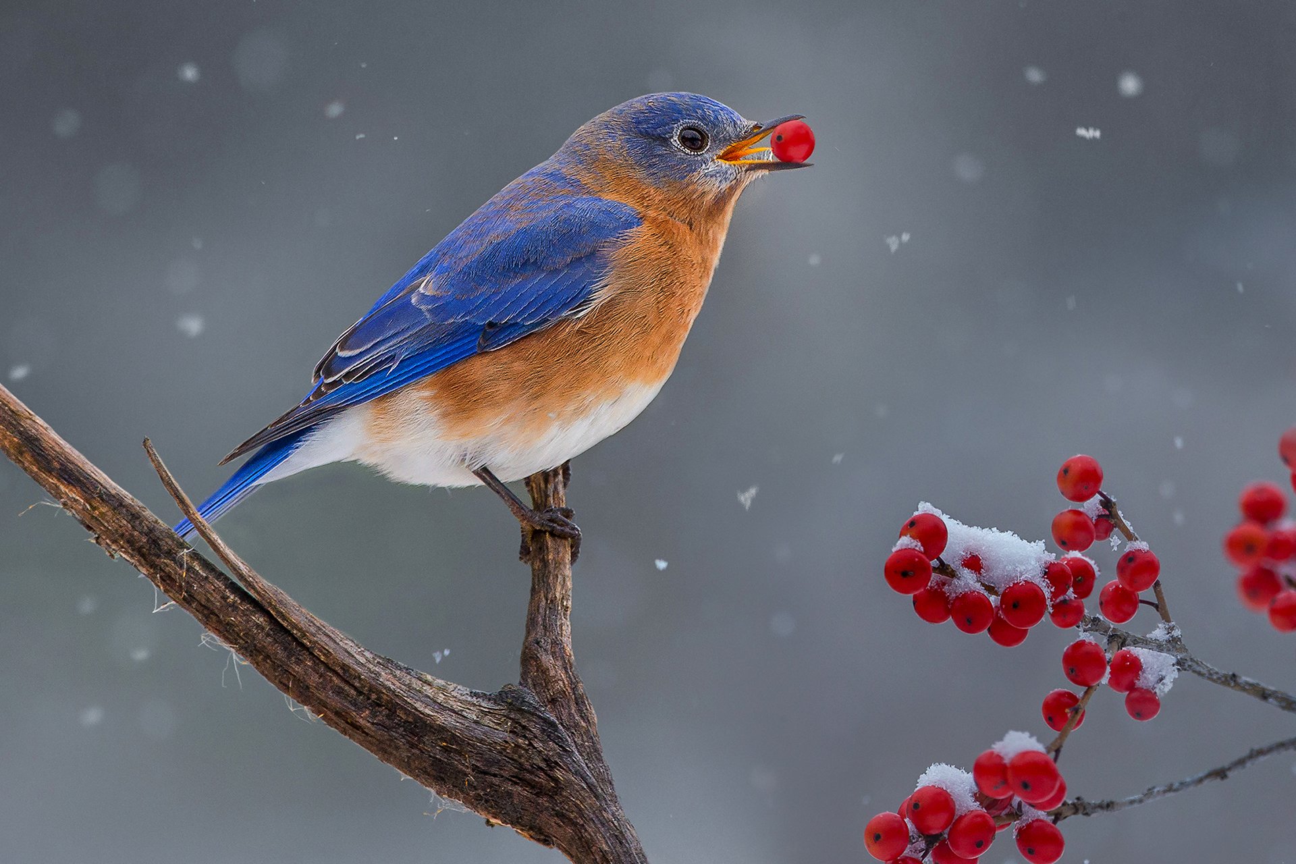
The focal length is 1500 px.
Operator: Which is nearer to us in this shot, the bluebird located at x=529, y=316 or the surface at x=325, y=646?
Robot: the surface at x=325, y=646
Operator: depth of the surface at x=447, y=469
Robot: roughly 31.5 cm
Operator: How much distance separates the camera from the surface at x=471, y=379?
Robot: roughly 30.9 cm
